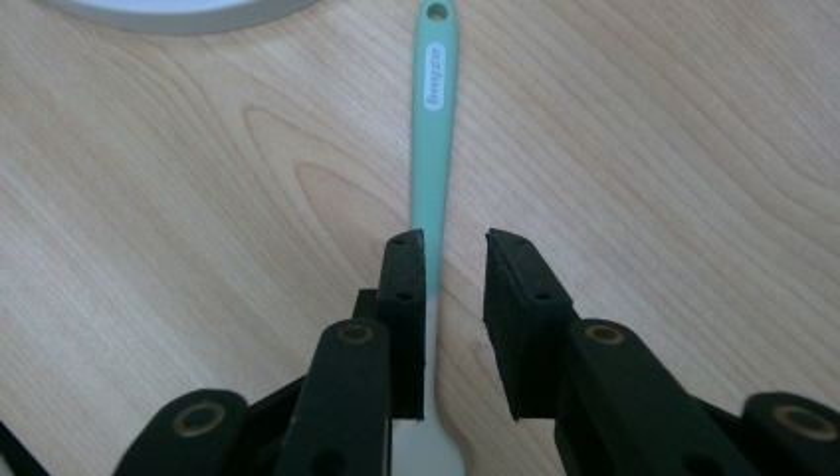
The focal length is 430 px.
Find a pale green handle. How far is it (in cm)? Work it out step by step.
Position in the image: (436, 46)
Opposite edges: (413, 146), (450, 148)
Span in pixels = sqrt((450 - 413)^2 + (148 - 146)^2) = 37 px
Physical span: about 1.3 cm
Distance from the camera = focal length * physical span / span in pixels = 430 * 1.3 / 37 = 15.1 cm
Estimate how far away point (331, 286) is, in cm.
15.1
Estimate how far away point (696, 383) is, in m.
0.151
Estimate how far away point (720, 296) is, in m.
0.153
